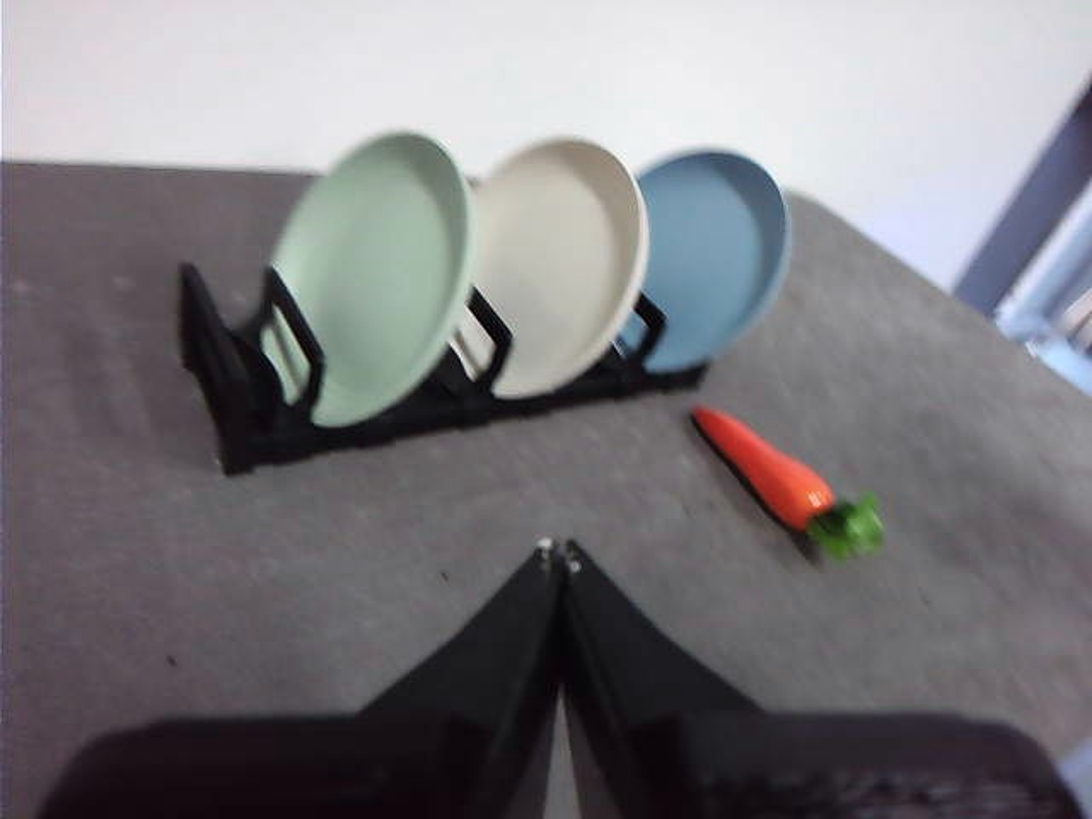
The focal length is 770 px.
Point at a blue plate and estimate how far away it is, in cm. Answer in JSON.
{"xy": [719, 214], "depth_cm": 66.9}
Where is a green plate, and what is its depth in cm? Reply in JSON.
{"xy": [372, 248], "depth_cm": 53.0}
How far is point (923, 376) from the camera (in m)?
0.82
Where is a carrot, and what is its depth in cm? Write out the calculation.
Position in the image: (790, 487)
Edges: (714, 446), (881, 541)
Apparent span = sqrt((881 - 714)^2 + (541 - 446)^2) = 192 px
True span: about 14.0 cm
Depth = focal length * true span / apparent span = 770 * 14.0 / 192 = 56.1 cm
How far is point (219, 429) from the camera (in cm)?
49.2
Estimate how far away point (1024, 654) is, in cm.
54.0
